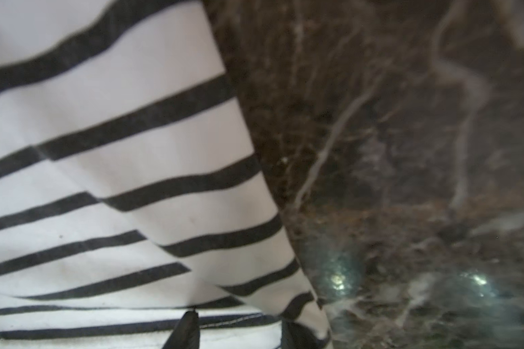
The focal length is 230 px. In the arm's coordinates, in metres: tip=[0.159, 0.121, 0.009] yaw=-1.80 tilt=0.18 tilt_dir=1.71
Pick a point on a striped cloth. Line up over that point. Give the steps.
Striped cloth: pixel (49, 188)
Spot straight below the gripper: (242, 312)
Error right in the picture ≈ -0.059 m
Error up in the picture ≈ 0.058 m
Picture right, in the arm's axes = (cos(yaw), sin(yaw)) = (cos(-1.80), sin(-1.80)) = (-0.227, -0.974)
Picture up, in the arm's axes = (-sin(yaw), cos(yaw)) = (0.974, -0.227)
Move = error right · picture right + error up · picture up = -0.059 · (-0.227, -0.974) + 0.058 · (0.974, -0.227) = (0.070, 0.044) m
Target = tip + move = (0.159, 0.121) + (0.070, 0.044) = (0.229, 0.165) m
Distance to move = √(0.070² + 0.044²) = 0.083 m
Already lined up (within 0.02 m)? 0.083 ≥ 0.02, so no
